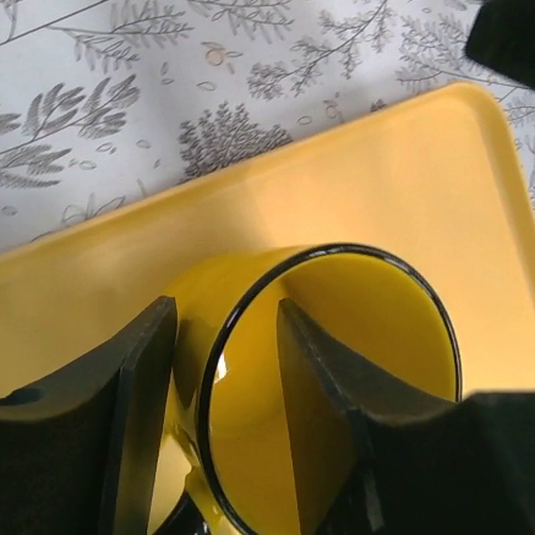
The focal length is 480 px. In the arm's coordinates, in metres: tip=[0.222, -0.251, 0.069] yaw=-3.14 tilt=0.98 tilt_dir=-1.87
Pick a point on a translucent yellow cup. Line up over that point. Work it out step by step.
Translucent yellow cup: at (360, 290)
Spot straight below the gripper: (190, 300)
Error right in the image ≈ 0.048 m
Error up in the image ≈ 0.005 m
Image right, in the arm's axes = (cos(yaw), sin(yaw)) = (cos(-3.14), sin(-3.14)) = (-1.000, -0.002)
Image up, in the arm's axes = (-sin(yaw), cos(yaw)) = (0.002, -1.000)
Move = error right * image right + error up * image up = 0.048 * (-1.000, -0.002) + 0.005 * (0.002, -1.000) = (-0.048, -0.005) m
New position = tip + move = (0.222, -0.251) + (-0.048, -0.005) = (0.174, -0.256) m
Length of the move = sqrt((-0.048)^2 + (-0.005)^2) = 0.048 m
Lined up already (within 0.02 m)? 0.048 >= 0.02, so no
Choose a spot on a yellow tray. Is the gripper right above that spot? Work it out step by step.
Yellow tray: at (418, 180)
Spot straight below the gripper: (190, 300)
Error right in the image ≈ 0.134 m
Error up in the image ≈ 0.060 m
Image right, in the arm's axes = (cos(yaw), sin(yaw)) = (cos(-3.14), sin(-3.14)) = (-1.000, -0.002)
Image up, in the arm's axes = (-sin(yaw), cos(yaw)) = (0.002, -1.000)
Move = error right * image right + error up * image up = 0.134 * (-1.000, -0.002) + 0.060 * (0.002, -1.000) = (-0.134, -0.060) m
New position = tip + move = (0.222, -0.251) + (-0.134, -0.060) = (0.088, -0.311) m
Length of the move = sqrt((-0.134)^2 + (-0.060)^2) = 0.147 m
Lined up (within 0.02 m)? 0.147 >= 0.02, so no
